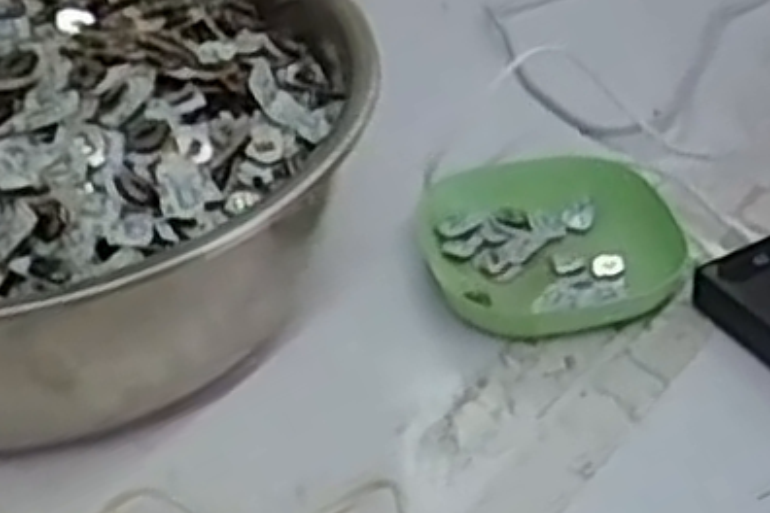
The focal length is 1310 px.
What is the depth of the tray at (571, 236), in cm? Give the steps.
Edge pixels: (419, 243), (688, 243)
Actual size ≈ 15.3 cm
Size in pixels = 688 − 419 = 269 px
Depth = focal length × actual size ÷ size in pixels = 1310 × 15.3 ÷ 269 = 74.5 cm
